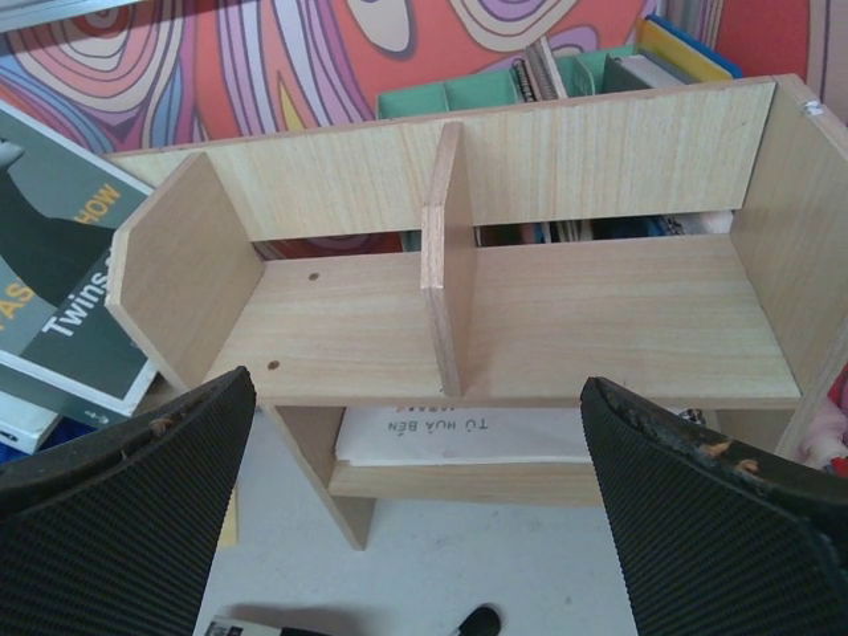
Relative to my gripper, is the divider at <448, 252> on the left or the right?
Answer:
Right.
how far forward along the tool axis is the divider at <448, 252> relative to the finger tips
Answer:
12.2 cm.
